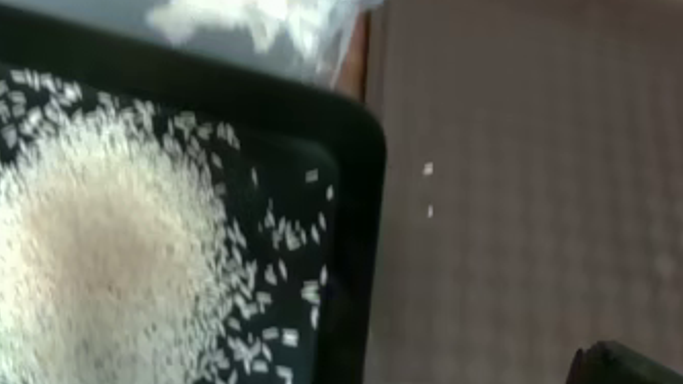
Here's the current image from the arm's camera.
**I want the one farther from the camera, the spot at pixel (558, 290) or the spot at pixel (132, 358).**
the spot at pixel (558, 290)

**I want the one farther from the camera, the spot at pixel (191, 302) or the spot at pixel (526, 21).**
the spot at pixel (526, 21)

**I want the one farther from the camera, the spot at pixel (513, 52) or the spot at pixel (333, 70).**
the spot at pixel (513, 52)

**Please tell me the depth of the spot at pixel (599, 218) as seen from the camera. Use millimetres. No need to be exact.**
377 mm

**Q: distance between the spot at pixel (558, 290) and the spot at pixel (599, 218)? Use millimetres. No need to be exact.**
52 mm

